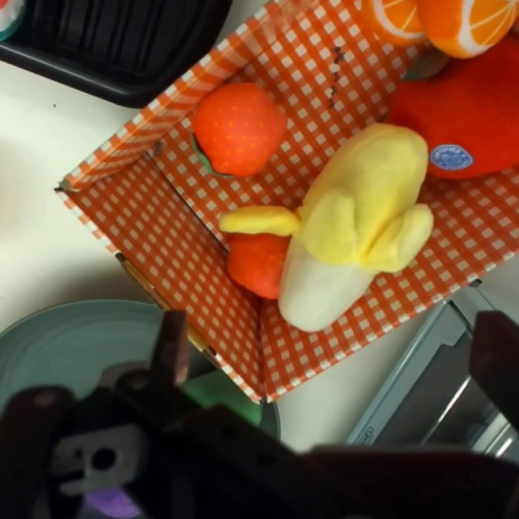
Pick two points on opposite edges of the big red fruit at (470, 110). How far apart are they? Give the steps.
Actual span ≈ 6.4 cm
Edges: (450, 60), (496, 171)
Span in pixels = √((496 − 450)² + (171 − 60)²) = 120 px
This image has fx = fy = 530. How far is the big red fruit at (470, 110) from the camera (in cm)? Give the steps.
Distance from the camera = focal length × actual span / span in pixels = 530 × 6.4 / 120 = 28.3 cm
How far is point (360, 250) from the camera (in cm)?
28.2
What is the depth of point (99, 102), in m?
0.35
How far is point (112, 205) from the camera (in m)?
0.30
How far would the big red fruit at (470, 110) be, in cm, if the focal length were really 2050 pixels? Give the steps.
Distance from the camera = focal length × actual span / span in pixels = 2050 × 6.4 / 120 = 109.3 cm
